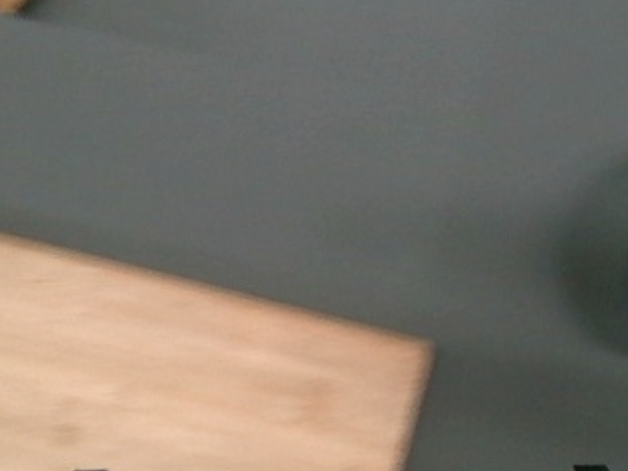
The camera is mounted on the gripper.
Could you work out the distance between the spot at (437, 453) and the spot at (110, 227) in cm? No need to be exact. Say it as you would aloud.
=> twenty-five centimetres
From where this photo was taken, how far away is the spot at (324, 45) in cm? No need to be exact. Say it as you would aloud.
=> forty-six centimetres
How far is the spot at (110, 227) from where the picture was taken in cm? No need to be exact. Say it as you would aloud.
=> fifty centimetres
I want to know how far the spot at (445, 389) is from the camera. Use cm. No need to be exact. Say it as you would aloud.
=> fifty centimetres
